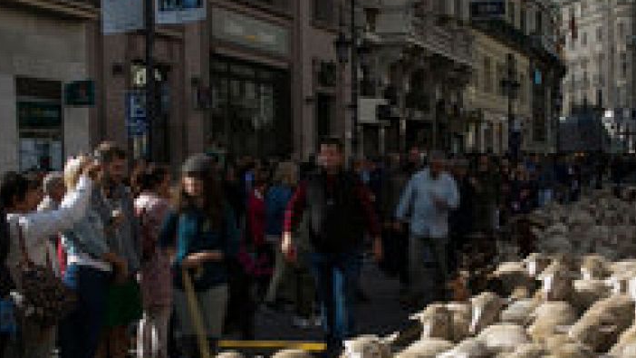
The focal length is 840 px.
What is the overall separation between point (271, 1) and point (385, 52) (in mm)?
7745

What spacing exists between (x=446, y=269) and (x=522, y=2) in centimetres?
4891

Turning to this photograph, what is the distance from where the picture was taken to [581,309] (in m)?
7.61

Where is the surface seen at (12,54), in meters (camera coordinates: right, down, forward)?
(-6.25, -2.53, 17.35)

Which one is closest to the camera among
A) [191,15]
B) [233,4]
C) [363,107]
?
[191,15]

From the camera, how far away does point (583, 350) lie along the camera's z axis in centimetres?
510

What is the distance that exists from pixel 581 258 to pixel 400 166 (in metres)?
6.03

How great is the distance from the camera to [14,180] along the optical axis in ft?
19.1

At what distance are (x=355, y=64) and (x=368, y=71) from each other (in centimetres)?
849

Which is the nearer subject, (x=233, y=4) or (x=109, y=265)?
(x=109, y=265)

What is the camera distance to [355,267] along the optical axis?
7234 mm

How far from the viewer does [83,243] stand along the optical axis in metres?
5.89

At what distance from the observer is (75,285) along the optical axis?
5.92 metres

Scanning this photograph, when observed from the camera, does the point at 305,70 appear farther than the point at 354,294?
Yes

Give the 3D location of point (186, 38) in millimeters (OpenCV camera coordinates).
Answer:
(-3337, -3544, 21475)

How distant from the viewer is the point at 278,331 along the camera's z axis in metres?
9.21

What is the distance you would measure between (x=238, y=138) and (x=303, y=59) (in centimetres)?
416

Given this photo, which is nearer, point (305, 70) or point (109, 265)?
point (109, 265)

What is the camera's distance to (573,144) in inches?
2661

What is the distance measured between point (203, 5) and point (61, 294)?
9.75m

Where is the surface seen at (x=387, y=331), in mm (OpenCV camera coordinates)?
(767, 1681, 9131)

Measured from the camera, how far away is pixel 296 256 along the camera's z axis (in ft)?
23.8

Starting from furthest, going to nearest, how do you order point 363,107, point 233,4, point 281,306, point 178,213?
point 363,107
point 233,4
point 281,306
point 178,213
